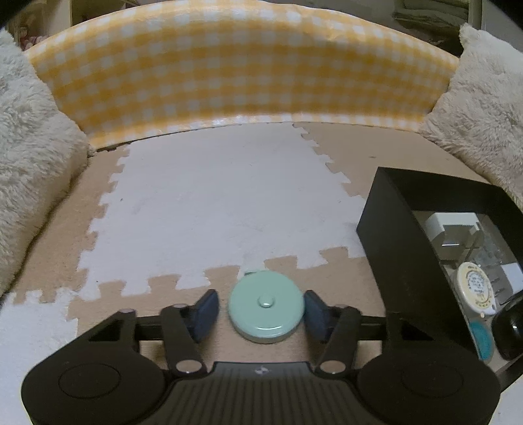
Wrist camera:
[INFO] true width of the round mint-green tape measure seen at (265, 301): 4.8 centimetres
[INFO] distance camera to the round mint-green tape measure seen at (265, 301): 15.2 centimetres
